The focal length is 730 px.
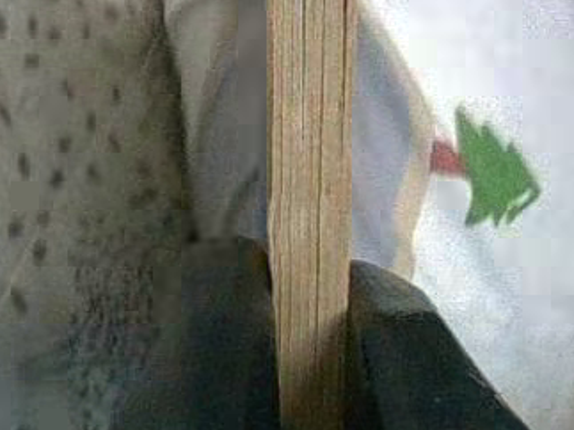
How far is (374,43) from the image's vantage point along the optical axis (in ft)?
0.82

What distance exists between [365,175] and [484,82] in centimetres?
5.4

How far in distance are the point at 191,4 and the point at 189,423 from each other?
240 millimetres

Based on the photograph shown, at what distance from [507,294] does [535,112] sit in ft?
0.22

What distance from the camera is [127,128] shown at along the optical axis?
270mm

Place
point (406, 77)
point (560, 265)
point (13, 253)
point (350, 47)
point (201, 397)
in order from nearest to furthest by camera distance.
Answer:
point (201, 397)
point (350, 47)
point (13, 253)
point (406, 77)
point (560, 265)

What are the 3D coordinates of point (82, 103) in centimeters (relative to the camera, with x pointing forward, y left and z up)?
(24.9, 7.1, 3.9)

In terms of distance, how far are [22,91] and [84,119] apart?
2.9cm

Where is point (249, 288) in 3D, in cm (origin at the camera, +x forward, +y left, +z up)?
(8.0, 0.4, -0.8)

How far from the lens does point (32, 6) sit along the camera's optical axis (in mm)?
236

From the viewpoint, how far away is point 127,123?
0.888ft

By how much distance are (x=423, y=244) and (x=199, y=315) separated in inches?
7.21

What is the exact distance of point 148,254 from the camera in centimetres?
26.4

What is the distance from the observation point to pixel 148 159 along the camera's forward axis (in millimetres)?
278

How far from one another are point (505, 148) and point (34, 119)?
160 mm

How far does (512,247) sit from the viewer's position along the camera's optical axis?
0.27 metres

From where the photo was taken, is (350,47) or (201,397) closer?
(201,397)

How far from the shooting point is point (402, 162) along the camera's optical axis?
248 mm

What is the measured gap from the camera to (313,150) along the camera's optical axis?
0.274 feet

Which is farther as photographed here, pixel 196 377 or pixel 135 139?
pixel 135 139

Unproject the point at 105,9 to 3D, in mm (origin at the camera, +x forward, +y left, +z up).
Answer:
(273, 69, 78)

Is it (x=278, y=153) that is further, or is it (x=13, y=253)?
(x=13, y=253)

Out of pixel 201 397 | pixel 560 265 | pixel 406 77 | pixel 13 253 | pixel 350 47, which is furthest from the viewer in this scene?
pixel 560 265
